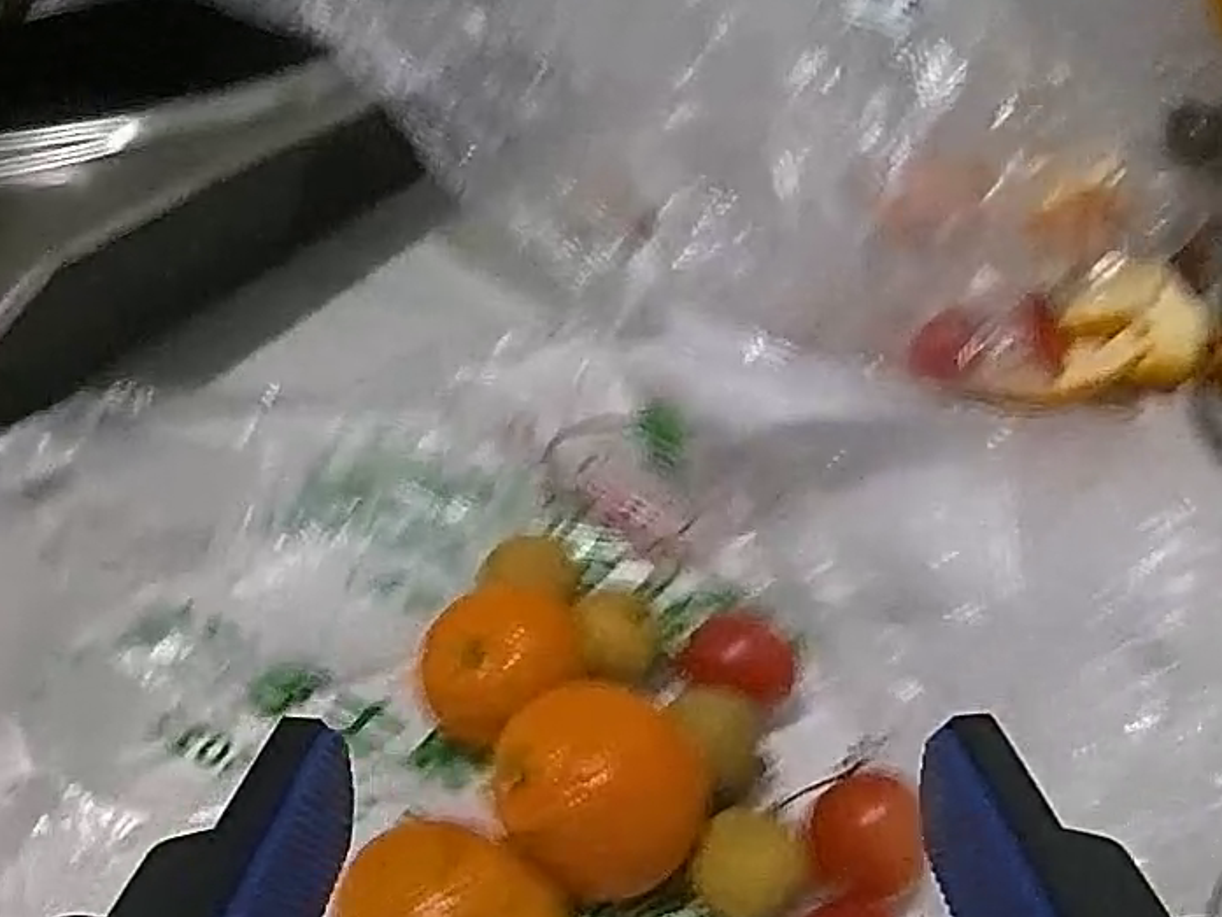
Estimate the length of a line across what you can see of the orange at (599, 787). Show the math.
Physical size ≈ 4.4 cm
Edges: (518, 715), (683, 862)
Size in the image = √((683 − 518)² + (862 − 715)²) = 221 px
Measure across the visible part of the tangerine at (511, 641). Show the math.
Physical size ≈ 3.9 cm
Edges: (428, 707), (563, 601)
Size in the image = √((563 − 428)² + (707 − 601)²) = 172 px
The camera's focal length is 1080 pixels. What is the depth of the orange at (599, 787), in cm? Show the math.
Depth = focal length × physical size ÷ size in the image = 1080 × 4.4 ÷ 221 = 21.5 cm
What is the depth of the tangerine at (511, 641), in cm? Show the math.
Depth = focal length × physical size ÷ size in the image = 1080 × 3.9 ÷ 172 = 24.5 cm
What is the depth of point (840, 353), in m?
0.364
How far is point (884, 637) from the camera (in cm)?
26.5
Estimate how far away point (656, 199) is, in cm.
36.9
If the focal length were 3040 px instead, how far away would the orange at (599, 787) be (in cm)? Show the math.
Depth = focal length × physical size ÷ size in the image = 3040 × 4.4 ÷ 221 = 60.5 cm
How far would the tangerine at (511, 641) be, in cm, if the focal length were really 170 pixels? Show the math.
Depth = focal length × physical size ÷ size in the image = 170 × 3.9 ÷ 172 = 3.9 cm
